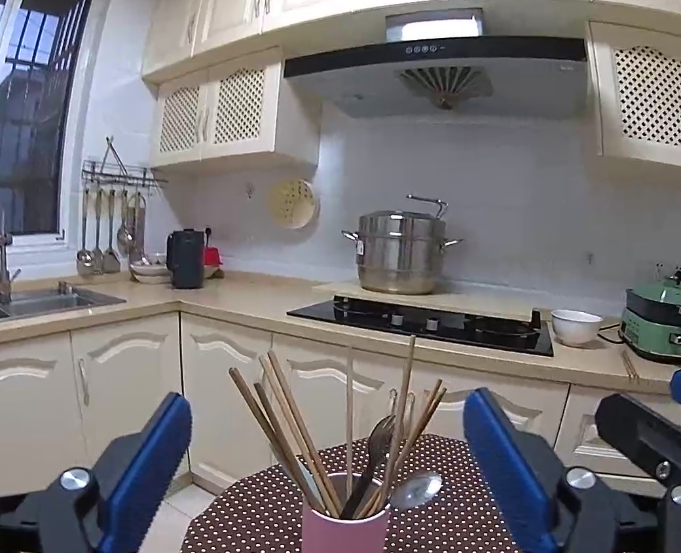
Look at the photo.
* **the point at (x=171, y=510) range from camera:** 1.2m
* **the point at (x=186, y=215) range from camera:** 2.0m
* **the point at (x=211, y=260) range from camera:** 1.8m
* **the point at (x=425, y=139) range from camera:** 1.5m
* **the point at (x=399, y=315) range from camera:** 1.1m
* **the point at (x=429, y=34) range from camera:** 1.0m
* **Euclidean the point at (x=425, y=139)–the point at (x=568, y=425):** 1.1m
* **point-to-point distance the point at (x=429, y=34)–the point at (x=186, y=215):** 1.5m
